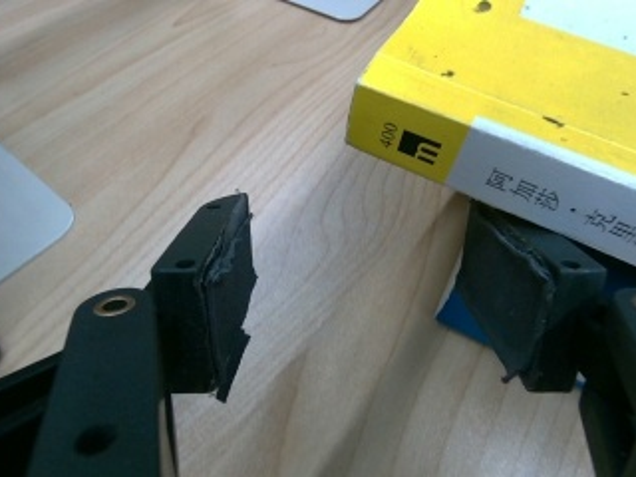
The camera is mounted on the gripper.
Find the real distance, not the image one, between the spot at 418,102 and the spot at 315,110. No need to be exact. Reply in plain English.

The distance of the spot at 418,102 from the spot at 315,110 is about 10 cm.

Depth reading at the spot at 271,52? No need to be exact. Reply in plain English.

The spot at 271,52 lies at roughly 21 cm from the camera.

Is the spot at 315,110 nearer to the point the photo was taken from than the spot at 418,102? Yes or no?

no

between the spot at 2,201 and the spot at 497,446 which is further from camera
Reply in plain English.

Of the spot at 2,201 and the spot at 497,446, the camera is farther from the spot at 2,201.

